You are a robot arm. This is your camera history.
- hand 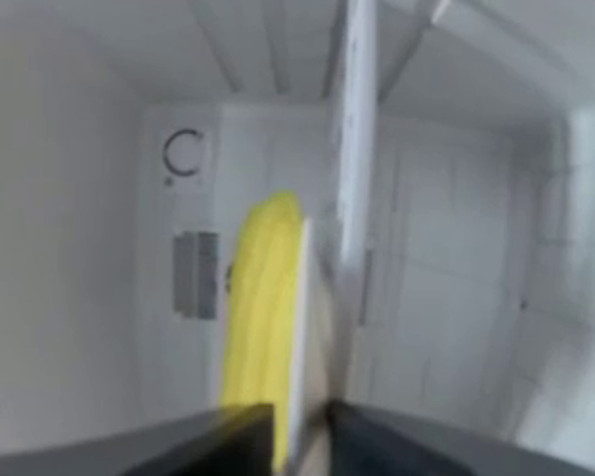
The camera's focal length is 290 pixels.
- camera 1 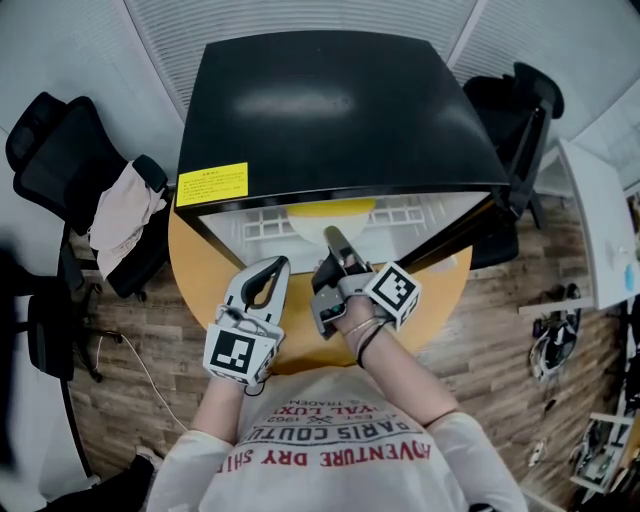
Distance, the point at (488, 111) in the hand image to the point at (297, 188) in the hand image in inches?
6.9
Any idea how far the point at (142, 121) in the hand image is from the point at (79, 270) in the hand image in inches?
6.0
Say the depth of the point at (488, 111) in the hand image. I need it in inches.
8.1
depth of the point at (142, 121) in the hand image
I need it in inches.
9.9
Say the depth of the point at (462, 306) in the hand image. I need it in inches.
10.0
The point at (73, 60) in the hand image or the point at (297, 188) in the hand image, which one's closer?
point at (73, 60) in the hand image
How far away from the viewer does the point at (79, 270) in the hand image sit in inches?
7.1
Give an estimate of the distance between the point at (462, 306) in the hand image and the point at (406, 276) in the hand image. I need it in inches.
2.7
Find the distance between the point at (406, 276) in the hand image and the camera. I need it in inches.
10.0
